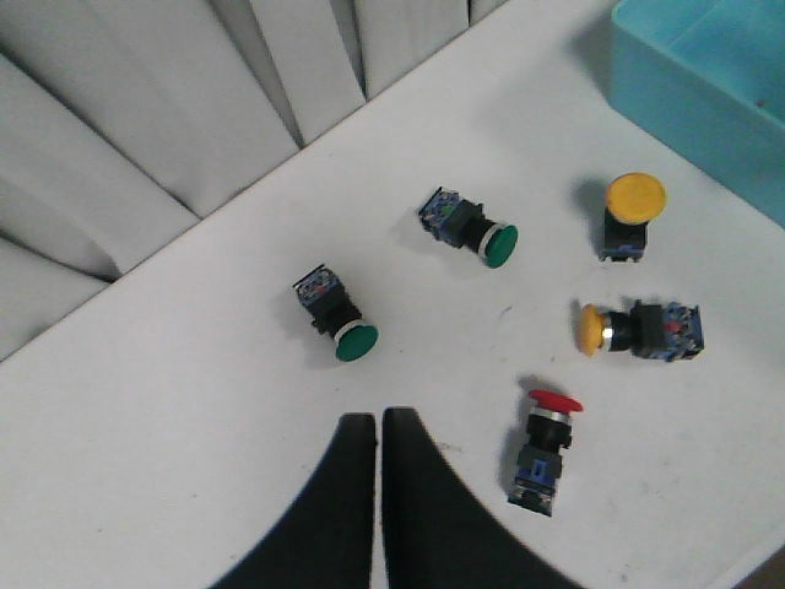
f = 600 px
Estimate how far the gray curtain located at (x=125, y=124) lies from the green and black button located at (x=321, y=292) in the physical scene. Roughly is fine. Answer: 0.19 metres
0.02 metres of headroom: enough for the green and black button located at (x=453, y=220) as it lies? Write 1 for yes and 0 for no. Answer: 0
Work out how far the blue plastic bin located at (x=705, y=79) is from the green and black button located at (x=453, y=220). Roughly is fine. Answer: 0.21 metres
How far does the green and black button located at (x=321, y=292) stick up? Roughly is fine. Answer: 0.04 metres
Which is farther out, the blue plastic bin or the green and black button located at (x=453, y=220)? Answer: The green and black button
